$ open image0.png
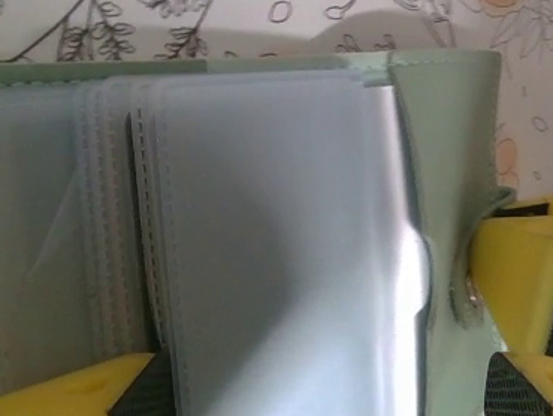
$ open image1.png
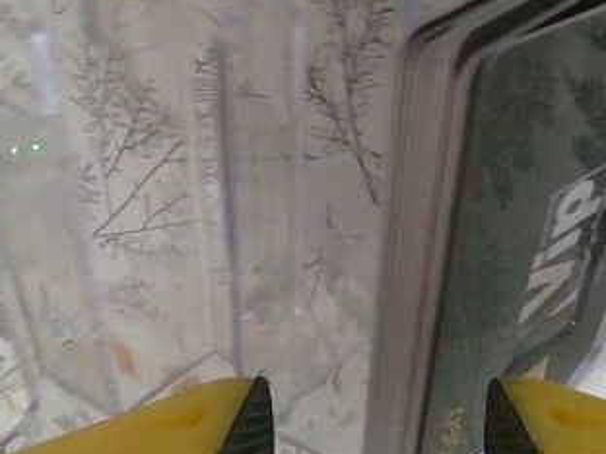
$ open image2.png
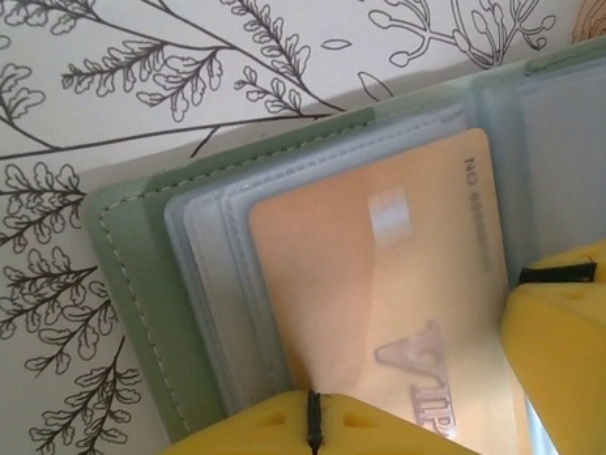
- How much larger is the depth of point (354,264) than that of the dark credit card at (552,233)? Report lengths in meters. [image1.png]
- 0.083 meters.
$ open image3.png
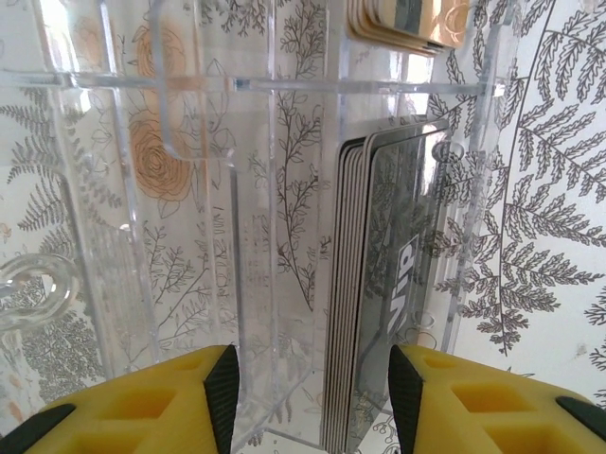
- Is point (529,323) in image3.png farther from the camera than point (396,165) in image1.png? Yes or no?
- Yes.
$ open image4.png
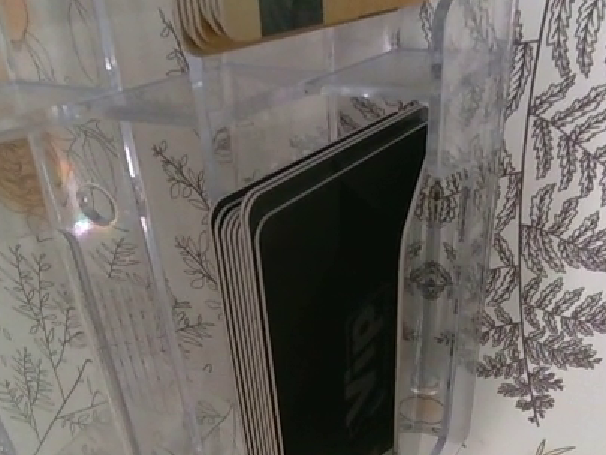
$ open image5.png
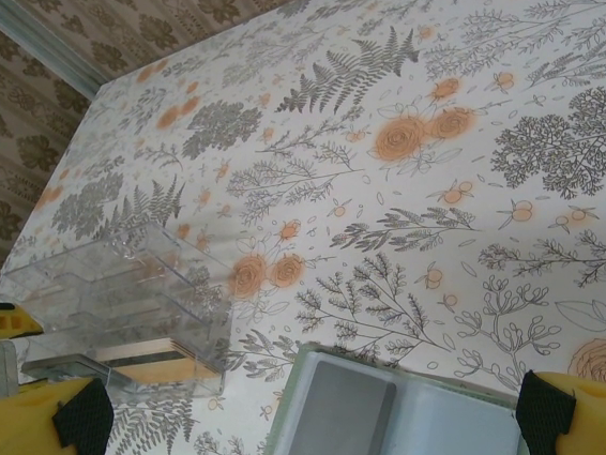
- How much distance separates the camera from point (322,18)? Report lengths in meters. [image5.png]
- 0.497 meters.
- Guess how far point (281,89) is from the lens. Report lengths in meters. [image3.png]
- 0.132 meters.
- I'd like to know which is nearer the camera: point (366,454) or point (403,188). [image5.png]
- Point (366,454).
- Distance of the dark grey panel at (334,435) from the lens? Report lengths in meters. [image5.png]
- 0.243 meters.
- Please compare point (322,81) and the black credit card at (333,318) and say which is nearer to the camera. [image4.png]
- The black credit card at (333,318).
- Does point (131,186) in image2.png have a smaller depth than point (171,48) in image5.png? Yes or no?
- Yes.
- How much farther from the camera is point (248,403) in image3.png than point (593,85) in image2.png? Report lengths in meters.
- 0.076 meters.
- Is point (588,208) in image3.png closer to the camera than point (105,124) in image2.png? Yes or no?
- No.
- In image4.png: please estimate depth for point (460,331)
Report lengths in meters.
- 0.135 meters.
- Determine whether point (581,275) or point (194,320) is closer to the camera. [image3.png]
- Point (581,275).
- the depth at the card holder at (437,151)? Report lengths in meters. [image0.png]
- 0.135 meters.
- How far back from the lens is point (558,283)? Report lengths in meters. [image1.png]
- 0.119 meters.
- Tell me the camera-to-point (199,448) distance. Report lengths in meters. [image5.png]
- 0.302 meters.
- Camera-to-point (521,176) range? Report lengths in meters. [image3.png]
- 0.109 meters.
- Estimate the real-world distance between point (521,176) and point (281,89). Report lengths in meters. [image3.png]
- 0.084 meters.
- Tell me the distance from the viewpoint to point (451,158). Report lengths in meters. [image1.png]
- 0.083 meters.
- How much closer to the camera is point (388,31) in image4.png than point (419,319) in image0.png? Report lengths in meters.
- 0.024 meters.
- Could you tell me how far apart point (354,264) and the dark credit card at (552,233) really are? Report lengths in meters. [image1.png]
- 0.087 meters.
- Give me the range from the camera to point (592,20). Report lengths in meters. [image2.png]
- 0.135 meters.
